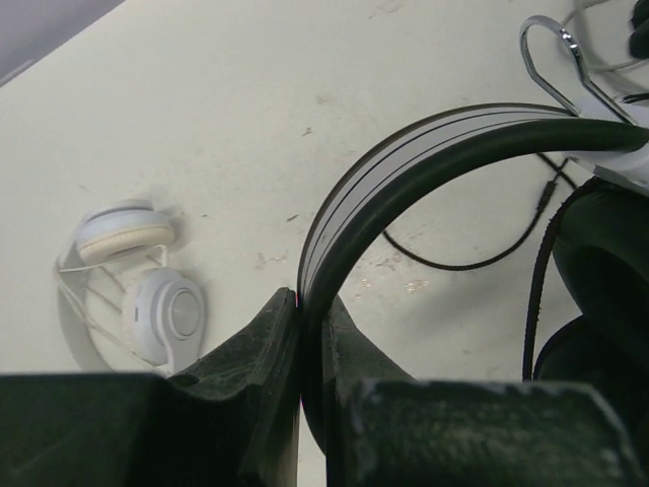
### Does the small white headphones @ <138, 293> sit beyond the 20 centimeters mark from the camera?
Yes

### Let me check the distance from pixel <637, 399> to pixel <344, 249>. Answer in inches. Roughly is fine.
5 inches

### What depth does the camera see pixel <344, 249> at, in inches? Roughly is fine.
4 inches

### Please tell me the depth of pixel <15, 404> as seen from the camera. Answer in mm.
33 millimeters

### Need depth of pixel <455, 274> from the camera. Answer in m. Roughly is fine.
0.41 meters

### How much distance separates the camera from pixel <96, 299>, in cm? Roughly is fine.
48 centimeters

